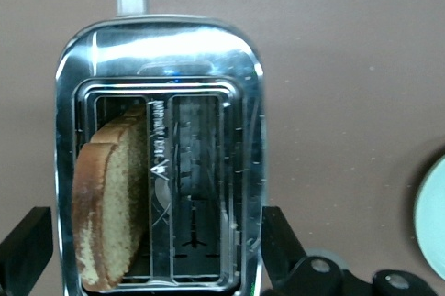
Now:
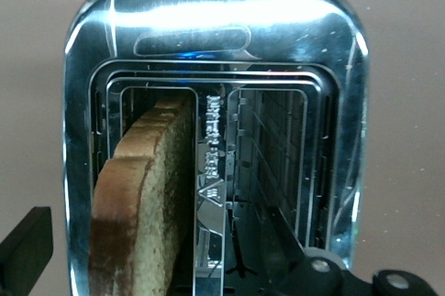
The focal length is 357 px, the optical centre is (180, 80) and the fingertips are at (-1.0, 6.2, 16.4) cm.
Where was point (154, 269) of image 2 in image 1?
[120, 227]
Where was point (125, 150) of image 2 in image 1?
[97, 139]
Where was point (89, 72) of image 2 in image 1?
[73, 87]
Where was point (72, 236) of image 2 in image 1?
[60, 207]
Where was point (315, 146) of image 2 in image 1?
[230, 134]
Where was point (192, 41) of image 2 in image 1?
[142, 64]
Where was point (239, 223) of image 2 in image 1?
[194, 210]
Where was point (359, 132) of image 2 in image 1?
[259, 123]
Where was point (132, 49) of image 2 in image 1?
[102, 70]
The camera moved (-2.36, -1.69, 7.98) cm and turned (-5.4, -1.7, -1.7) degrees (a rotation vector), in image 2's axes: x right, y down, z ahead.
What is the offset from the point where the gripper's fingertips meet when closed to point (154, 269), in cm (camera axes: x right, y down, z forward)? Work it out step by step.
Match in image 1: (120, 227)
Lens distortion: small
Without the rotation = (120, 227) rotated by (5.4, 1.7, 1.7) degrees = (129, 187)
Disparity in y = 187 − 269 = -82 px
Pixels from centre = 187 − 80 = 107 px
Depth = (focal length × move down − pixels from centre × move ahead) / disparity = (357 × (-1.69) − 107 × 7.98) / (-82) = (-603.33 − 853.86) / (-82) = -1457.19 / (-82) = 17.8 cm
Right of the camera ≈ -1.3 cm
Down from the camera ≈ 9.6 cm
From the fingertips = (right, down, depth) − fingertips = (-1.3, 9.6, 17.8) − (-1.0, 6.2, 16.4) = (-0.3, 3.4, 1.4) cm
If I closed now, would that point be between the fingertips? no
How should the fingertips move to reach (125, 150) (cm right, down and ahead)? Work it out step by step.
Match in image 1: (97, 139)
Lens distortion: small
Without the rotation = (97, 139) rotated by (5.4, 1.7, 1.7) degrees = (108, 102)
Disparity in y = 102 − 150 = -48 px
Pixels from centre = 102 − 80 = 22 px
Depth = (focal length × move down − pixels from centre × move ahead) / disparity = (357 × (-1.69) − 22 × 7.98) / (-48) = (-603.33 − 175.56) / (-48) = -778.89 / (-48) = 16.2 cm
Right of the camera = (x − centre x) × depth / focal length = (125 − 180) × 16.2 / 357 = -2.5 cm
Down from the camera = (y − centre y) × depth / focal length = (150 − 80) × 16.2 / 357 = 3.2 cm
From the fingertips = (right, down, depth) − fingertips = (-2.5, 3.2, 16.2) − (-1.0, 6.2, 16.4) = (-1.5, -3.0, -0.2) cm
If I closed now, would that point be between the fingertips? no
